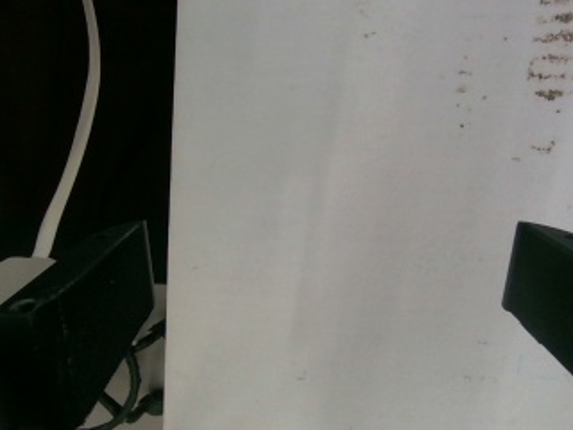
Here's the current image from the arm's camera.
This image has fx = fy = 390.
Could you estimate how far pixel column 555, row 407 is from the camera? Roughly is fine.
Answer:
approx. 27 centimeters
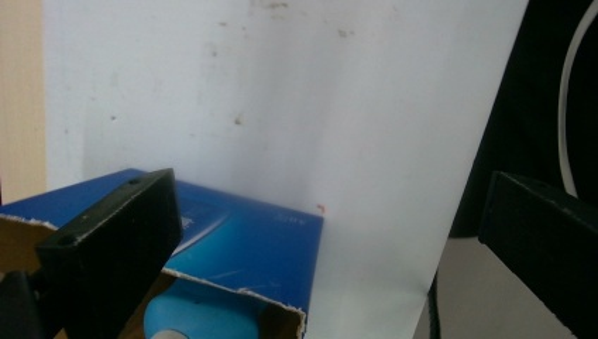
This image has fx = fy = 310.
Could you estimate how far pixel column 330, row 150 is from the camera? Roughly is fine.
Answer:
approx. 34 centimeters
